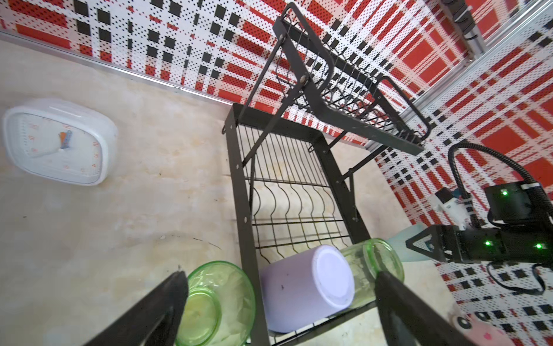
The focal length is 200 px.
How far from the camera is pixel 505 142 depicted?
0.572 m

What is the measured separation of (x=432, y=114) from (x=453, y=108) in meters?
0.064

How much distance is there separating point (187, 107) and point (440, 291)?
0.838 metres

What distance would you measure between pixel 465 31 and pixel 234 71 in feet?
2.088

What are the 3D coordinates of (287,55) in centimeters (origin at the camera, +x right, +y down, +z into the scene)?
(1.5, -15.4, 27.4)

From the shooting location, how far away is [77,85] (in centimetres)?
34.5

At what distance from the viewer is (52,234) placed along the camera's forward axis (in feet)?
0.772

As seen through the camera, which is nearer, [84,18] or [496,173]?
[84,18]

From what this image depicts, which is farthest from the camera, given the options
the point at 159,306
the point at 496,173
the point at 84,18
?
the point at 496,173

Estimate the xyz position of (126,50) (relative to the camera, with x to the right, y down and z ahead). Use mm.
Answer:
(-321, -245, 427)

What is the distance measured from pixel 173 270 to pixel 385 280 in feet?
0.917

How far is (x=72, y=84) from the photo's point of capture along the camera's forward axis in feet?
1.119

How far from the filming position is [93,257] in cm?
24.3

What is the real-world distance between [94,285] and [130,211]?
88 mm

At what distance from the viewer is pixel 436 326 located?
6.2cm

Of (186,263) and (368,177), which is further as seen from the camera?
(368,177)

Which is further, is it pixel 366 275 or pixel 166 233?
pixel 166 233

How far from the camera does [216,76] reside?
52.6 cm

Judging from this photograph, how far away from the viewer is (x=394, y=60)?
1.964 feet

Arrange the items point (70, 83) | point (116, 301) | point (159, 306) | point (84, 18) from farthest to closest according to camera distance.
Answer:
point (84, 18)
point (70, 83)
point (116, 301)
point (159, 306)

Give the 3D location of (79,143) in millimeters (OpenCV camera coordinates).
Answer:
(-234, -33, 239)

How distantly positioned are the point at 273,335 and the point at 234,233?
0.148 metres

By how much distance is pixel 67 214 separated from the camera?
251mm
